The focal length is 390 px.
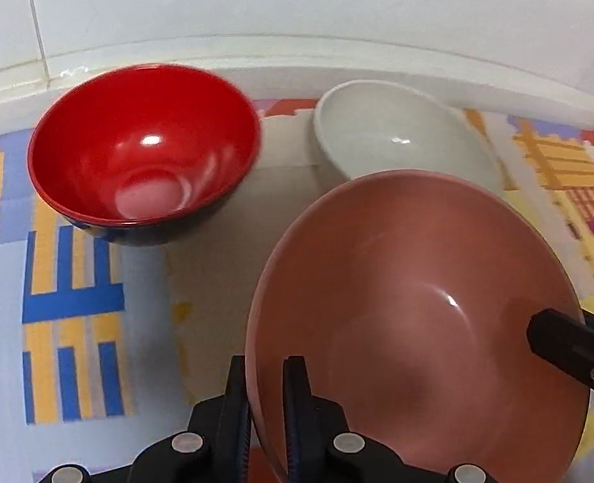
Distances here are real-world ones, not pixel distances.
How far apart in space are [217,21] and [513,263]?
23.4cm

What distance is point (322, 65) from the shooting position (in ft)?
0.926

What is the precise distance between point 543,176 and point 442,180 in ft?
0.950

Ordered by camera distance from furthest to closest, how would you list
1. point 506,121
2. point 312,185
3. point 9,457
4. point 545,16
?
point 506,121, point 545,16, point 312,185, point 9,457

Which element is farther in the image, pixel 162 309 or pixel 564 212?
pixel 564 212

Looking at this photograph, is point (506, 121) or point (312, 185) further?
point (506, 121)

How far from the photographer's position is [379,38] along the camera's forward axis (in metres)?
0.286

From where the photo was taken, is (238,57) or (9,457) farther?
(238,57)

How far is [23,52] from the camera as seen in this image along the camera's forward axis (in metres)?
0.197

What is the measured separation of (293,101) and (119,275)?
18.3 centimetres

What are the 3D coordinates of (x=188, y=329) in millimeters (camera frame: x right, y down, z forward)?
(-55, 45, 192)

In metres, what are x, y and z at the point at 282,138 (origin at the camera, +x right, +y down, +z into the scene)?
(-0.009, -0.073, 0.271)

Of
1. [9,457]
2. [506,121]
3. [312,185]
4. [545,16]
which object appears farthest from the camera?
[506,121]

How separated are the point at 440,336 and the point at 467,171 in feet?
0.502

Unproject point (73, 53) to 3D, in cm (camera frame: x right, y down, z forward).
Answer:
(-14.9, -13.3, 21.5)

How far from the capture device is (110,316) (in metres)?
0.185

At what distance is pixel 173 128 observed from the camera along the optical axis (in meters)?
0.223

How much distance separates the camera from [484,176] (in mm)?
244

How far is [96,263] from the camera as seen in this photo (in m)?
0.200

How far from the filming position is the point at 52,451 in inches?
5.54

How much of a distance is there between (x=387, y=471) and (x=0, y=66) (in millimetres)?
307

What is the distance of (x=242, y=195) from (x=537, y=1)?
337 mm

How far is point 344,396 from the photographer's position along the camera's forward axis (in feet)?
0.457
